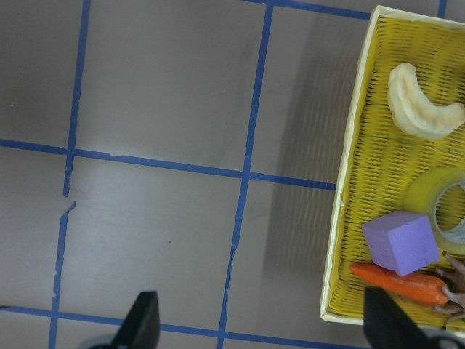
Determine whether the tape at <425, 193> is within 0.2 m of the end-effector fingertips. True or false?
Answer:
False.
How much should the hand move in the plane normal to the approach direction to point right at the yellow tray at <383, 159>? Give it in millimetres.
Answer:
Right 193 mm, then up 48 mm.
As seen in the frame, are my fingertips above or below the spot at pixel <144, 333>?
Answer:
Above.
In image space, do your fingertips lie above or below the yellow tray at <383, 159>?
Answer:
Below.
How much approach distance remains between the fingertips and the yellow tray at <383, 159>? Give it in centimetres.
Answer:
31.8 cm.
